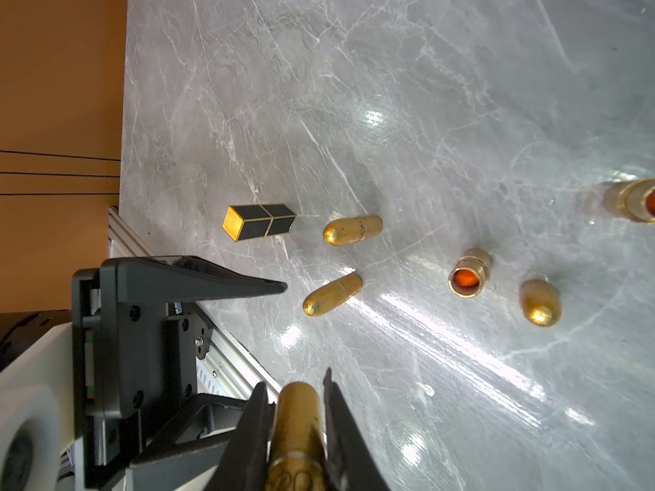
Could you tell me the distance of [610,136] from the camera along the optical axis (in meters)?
0.17

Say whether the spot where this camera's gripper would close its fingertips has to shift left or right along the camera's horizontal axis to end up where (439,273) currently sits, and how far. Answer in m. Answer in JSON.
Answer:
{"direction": "right", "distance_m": 0.095}

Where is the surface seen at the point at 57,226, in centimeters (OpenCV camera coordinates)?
(-54.7, -3.5, 49.7)

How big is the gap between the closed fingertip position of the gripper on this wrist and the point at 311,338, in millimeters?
211

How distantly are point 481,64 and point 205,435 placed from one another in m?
0.27

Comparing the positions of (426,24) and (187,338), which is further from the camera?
(426,24)

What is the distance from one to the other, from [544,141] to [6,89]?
688 millimetres

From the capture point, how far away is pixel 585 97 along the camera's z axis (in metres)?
0.17

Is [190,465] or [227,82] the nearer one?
[190,465]

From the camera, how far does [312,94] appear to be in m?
0.26

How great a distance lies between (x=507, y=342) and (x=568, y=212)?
87mm

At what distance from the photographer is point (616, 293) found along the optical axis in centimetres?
17.7

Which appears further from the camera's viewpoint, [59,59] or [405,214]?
[59,59]

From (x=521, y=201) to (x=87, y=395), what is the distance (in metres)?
0.27

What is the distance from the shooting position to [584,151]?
0.17 m

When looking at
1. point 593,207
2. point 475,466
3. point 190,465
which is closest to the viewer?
point 190,465

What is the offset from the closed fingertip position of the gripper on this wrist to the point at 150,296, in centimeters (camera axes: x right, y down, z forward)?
(-7.7, -2.5, 3.2)

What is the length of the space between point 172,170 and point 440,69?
387mm

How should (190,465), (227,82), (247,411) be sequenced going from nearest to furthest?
(247,411)
(190,465)
(227,82)

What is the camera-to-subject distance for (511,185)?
194 millimetres

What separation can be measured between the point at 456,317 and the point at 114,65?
66.1 centimetres

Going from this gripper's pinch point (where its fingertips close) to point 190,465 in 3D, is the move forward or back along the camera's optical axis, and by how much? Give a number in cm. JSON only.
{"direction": "forward", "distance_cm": 2.5}

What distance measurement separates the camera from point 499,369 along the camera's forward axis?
0.21m

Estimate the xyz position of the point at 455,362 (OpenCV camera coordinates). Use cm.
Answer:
(9.7, 8.4, 22.7)

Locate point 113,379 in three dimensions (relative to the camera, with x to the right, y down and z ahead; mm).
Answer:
(-100, 58, 119)

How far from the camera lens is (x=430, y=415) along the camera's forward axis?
9.56 inches

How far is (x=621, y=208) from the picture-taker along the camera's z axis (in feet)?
0.56
